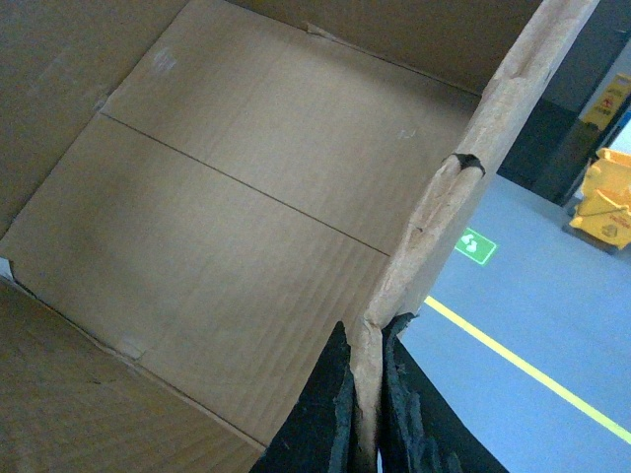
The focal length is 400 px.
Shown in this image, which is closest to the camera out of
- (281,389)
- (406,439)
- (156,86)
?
(406,439)

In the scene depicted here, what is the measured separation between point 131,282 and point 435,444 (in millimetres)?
266

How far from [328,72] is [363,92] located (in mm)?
35

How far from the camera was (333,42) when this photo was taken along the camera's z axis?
1.071ft

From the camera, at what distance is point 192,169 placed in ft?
0.996

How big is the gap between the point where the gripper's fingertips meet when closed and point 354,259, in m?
0.168

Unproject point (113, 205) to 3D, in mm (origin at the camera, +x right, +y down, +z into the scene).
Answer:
(-158, -30, 300)

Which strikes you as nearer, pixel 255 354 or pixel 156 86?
pixel 255 354

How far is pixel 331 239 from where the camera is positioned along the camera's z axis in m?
0.275

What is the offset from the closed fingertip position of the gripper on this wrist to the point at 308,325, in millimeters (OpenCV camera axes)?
(-18, 30, 160)

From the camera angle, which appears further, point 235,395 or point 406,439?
point 235,395

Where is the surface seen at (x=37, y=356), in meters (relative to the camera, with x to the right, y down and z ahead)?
(-0.157, 0.061, 0.218)

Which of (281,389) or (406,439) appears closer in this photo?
(406,439)

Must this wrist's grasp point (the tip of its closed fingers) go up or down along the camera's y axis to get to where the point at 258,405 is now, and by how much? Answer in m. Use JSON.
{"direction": "down", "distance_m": 0.079}

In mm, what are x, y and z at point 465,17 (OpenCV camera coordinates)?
(87, -137, 236)

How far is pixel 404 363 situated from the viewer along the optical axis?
82 mm

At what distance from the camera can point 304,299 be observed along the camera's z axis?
266mm

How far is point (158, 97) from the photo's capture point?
1.067ft

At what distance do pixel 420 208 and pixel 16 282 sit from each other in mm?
325

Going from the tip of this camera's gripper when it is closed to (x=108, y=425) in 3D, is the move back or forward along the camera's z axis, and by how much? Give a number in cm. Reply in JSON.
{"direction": "forward", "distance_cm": 8.2}

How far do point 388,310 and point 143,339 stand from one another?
9.33 inches

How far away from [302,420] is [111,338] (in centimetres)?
25.0

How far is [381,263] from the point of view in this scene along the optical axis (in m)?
0.246

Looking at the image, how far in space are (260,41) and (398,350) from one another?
1.070 ft

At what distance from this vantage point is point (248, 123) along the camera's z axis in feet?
1.025

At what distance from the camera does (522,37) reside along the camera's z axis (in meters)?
0.100

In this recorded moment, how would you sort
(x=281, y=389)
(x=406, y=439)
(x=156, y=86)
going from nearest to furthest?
1. (x=406, y=439)
2. (x=281, y=389)
3. (x=156, y=86)
